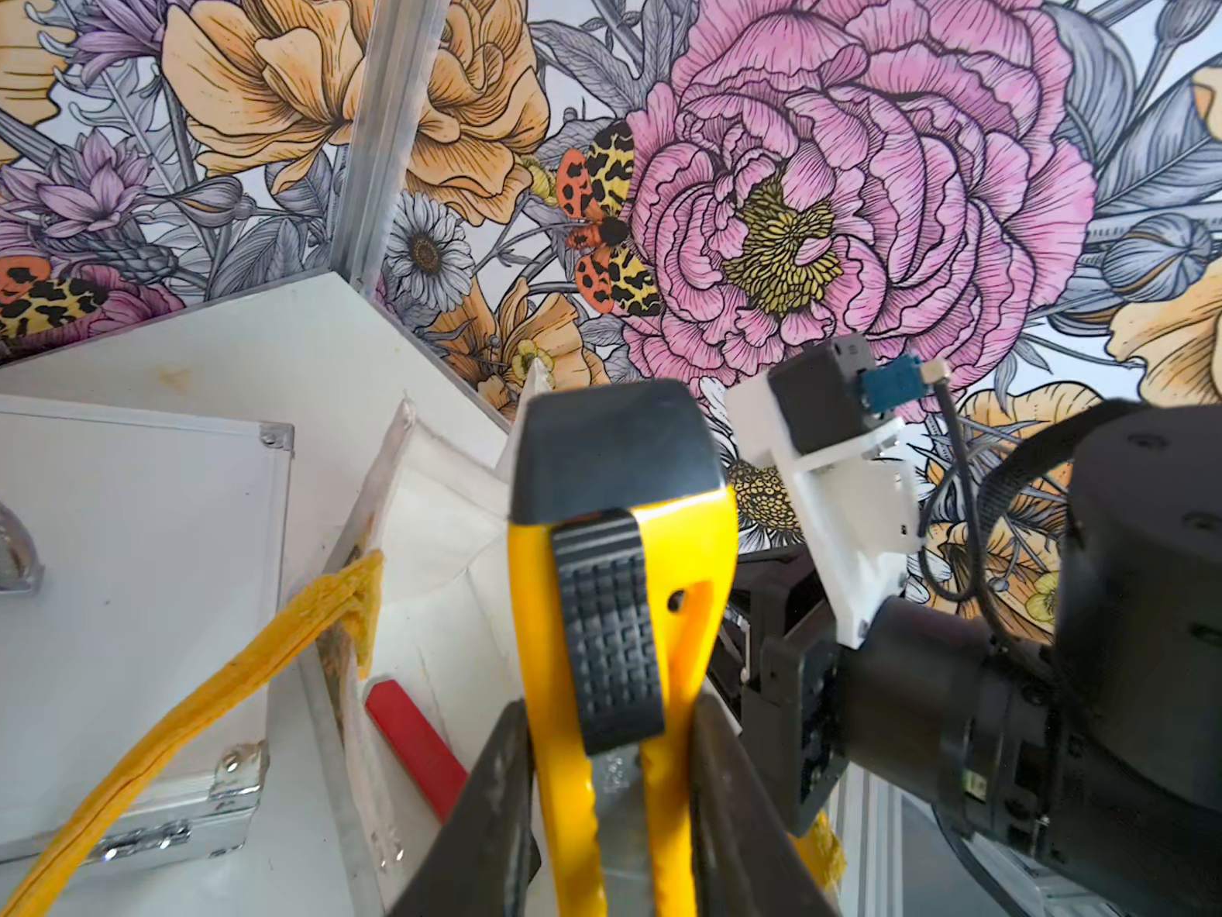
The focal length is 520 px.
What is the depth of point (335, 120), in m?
0.497
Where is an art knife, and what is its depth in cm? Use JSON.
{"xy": [624, 599], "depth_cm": 6.8}
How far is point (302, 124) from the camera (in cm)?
47.2
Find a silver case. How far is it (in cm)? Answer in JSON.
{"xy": [84, 550], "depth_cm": 20.6}
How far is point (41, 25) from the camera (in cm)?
28.9
